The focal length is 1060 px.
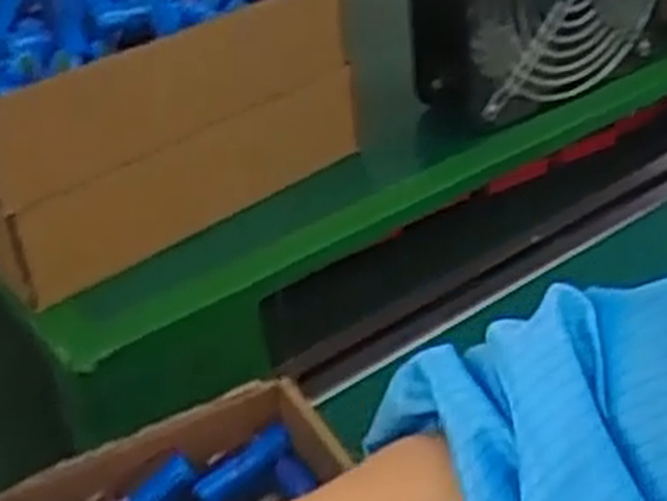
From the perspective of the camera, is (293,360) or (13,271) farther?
(293,360)

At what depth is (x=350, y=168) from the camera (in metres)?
0.573

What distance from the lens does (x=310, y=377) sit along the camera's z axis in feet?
1.939

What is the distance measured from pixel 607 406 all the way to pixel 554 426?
0.031 metres

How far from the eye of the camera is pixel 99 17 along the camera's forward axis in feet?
1.701

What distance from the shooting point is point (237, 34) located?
48.7 cm

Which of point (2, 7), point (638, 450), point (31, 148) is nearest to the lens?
point (638, 450)

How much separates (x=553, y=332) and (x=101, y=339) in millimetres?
214

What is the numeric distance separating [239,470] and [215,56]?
0.634 ft

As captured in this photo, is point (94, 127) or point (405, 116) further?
point (405, 116)

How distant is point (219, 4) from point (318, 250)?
0.140 metres

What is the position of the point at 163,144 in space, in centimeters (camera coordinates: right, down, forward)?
(-7.9, -5.0, 49.4)

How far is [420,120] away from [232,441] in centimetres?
21.8

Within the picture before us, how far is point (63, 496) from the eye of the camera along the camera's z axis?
1.587 feet

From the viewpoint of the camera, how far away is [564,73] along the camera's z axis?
1.967ft

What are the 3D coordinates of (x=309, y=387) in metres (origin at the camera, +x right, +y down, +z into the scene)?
(-0.013, 0.074, 0.589)

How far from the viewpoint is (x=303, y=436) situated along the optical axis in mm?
515

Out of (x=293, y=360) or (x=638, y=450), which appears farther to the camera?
(x=293, y=360)

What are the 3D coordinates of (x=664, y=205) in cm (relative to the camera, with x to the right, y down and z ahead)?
(22.3, -3.0, 70.6)

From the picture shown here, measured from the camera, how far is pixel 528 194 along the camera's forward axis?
2.336ft

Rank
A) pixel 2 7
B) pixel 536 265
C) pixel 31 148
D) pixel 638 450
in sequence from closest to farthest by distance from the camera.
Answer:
pixel 638 450 < pixel 31 148 < pixel 2 7 < pixel 536 265

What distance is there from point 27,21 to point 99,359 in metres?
0.176

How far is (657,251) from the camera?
70.1cm
